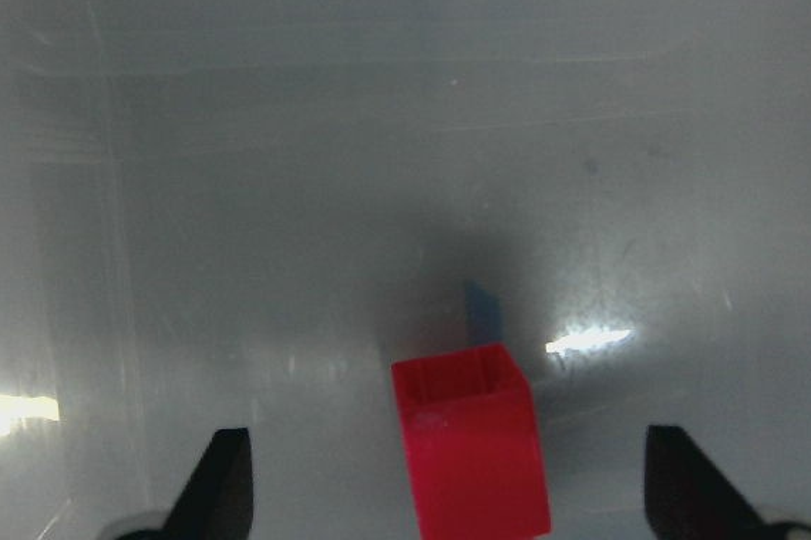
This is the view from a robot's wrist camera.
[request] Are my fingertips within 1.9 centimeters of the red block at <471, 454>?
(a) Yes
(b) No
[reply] a
